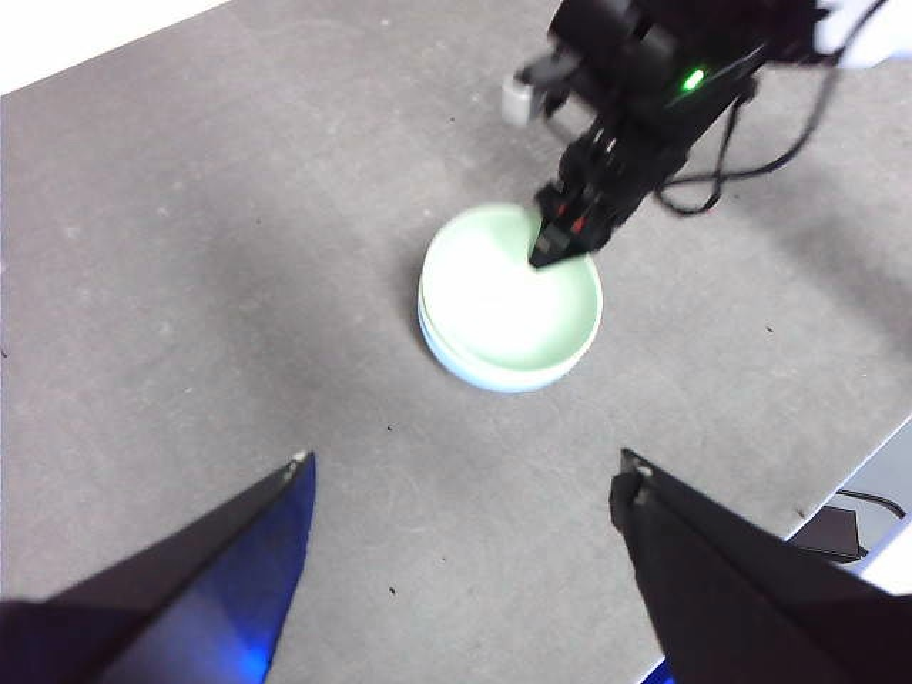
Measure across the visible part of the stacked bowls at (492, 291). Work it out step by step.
Physical span ≈ 14.3 cm
Edge pixels: (430, 242), (578, 361)
Apparent span = √((578 - 430)² + (361 - 242)²) = 190 px
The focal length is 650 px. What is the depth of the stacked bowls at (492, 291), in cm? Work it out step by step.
Depth = focal length · physical span / apparent span = 650 · 14.3 / 190 = 48.9 cm
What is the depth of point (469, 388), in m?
0.545
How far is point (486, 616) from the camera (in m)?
0.466
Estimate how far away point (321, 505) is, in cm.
49.5
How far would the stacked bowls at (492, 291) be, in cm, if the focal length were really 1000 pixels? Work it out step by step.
Depth = focal length · physical span / apparent span = 1000 · 14.3 / 190 = 75.3 cm
